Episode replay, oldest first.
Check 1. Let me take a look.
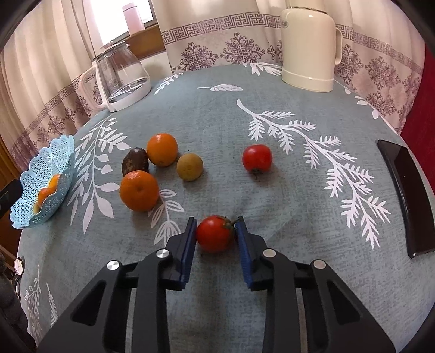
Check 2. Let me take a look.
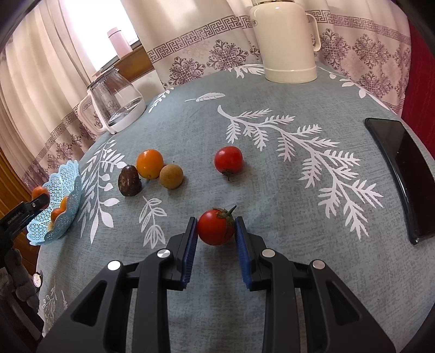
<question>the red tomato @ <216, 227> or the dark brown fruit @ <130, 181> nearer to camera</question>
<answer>The red tomato is the nearer one.</answer>
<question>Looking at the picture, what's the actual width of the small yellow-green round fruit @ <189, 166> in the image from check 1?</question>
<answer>Just about 0.027 meters.</answer>
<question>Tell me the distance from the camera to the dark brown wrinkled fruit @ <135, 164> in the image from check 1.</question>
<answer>Around 0.168 meters.</answer>
